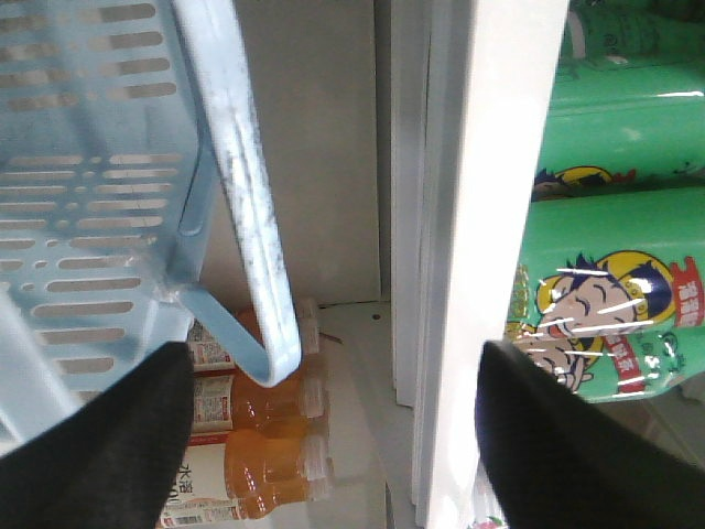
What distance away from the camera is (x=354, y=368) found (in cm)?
62.3

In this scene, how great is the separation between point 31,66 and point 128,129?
7.6cm

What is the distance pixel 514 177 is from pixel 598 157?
0.385 ft

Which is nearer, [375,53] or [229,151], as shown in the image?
[229,151]

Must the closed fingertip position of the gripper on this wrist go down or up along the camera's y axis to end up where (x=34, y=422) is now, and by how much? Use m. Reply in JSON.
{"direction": "down", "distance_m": 0.026}

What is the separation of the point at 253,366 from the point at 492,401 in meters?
0.120

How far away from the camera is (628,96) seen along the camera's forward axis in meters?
0.250

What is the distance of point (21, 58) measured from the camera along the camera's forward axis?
0.379 m

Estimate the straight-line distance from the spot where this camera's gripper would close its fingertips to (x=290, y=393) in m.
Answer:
0.481

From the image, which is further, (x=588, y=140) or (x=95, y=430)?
(x=588, y=140)

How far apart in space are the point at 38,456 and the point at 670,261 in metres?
0.242

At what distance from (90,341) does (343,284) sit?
464 millimetres

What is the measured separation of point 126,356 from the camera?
0.246 m

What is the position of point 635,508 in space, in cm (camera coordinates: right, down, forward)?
(3.4, 3.0, 6.2)

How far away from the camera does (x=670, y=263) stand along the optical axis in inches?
9.17

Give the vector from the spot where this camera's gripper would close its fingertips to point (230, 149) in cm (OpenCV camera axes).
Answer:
(-2.7, -5.3, 1.5)

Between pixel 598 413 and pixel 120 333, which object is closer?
pixel 598 413

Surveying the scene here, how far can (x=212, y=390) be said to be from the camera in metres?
0.569

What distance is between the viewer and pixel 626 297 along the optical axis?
9.22 inches

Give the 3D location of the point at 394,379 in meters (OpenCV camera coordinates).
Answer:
(0.056, 0.137, 0.549)

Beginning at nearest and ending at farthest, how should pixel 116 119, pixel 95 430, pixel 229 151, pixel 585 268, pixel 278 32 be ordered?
pixel 95 430 → pixel 229 151 → pixel 585 268 → pixel 116 119 → pixel 278 32

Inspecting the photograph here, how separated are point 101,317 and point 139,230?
0.237ft

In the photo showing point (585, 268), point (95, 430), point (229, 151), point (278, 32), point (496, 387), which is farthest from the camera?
point (278, 32)

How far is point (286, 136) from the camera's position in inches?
22.30

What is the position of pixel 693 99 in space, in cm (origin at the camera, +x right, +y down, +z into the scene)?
(15.6, -6.4, 24.2)

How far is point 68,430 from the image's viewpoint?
80mm

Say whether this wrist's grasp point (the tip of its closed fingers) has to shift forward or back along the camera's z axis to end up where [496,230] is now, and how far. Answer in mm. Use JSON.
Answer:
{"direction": "forward", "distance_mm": 55}
